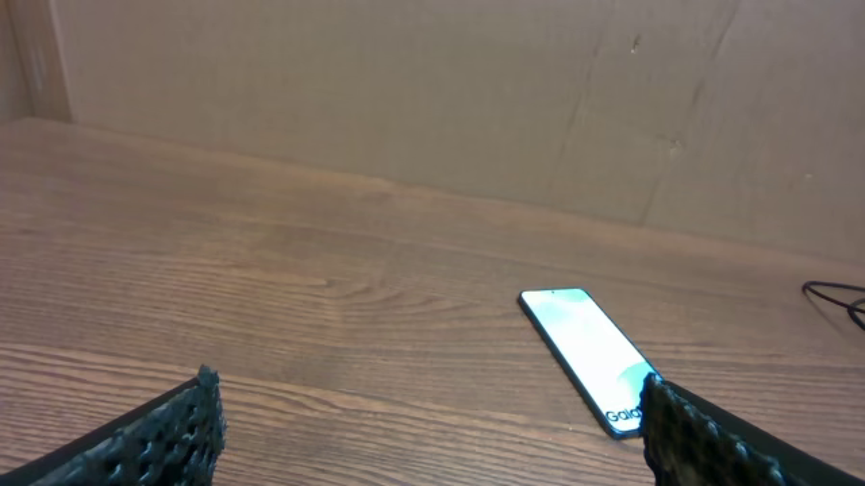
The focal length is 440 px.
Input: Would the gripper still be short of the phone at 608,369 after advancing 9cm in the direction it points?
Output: Yes
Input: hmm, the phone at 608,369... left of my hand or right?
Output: Right
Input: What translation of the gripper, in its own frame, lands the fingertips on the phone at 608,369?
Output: Right 14.0cm / down 17.1cm / forward 19.9cm
